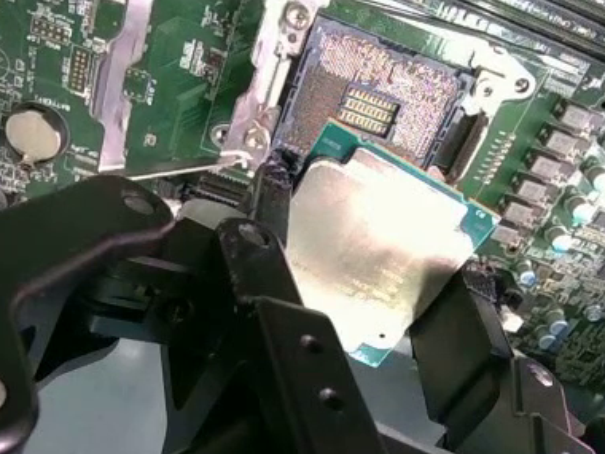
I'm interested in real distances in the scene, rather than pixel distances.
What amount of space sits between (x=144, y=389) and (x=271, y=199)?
102mm

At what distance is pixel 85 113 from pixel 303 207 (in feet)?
0.44

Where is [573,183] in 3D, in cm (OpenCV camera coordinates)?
(10.6, -1.7, 24.4)

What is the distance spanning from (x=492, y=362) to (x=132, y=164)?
6.72 inches

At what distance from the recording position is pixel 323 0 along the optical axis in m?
0.21

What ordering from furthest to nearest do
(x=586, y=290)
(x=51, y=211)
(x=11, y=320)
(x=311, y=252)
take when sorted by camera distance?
(x=586, y=290)
(x=311, y=252)
(x=51, y=211)
(x=11, y=320)

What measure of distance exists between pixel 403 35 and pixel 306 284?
0.358 feet

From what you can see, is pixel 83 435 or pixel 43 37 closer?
pixel 83 435

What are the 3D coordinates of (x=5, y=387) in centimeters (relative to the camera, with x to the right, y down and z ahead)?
(-3.0, 1.6, 6.4)

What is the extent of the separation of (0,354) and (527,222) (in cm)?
22.1

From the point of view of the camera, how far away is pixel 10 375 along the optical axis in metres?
0.07

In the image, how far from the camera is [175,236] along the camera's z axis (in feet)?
0.38

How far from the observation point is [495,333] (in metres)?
0.13

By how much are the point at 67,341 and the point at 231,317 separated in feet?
0.09

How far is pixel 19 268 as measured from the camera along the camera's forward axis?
8.1 centimetres

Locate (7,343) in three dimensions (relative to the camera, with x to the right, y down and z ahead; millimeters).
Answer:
(-32, 13, 69)

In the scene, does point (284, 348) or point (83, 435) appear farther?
point (83, 435)

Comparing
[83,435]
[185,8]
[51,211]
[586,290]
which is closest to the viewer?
[51,211]

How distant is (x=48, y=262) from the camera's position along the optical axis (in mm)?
84

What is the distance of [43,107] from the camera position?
0.774 ft

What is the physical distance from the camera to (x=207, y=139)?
0.24 meters

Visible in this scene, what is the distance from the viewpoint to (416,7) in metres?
0.21
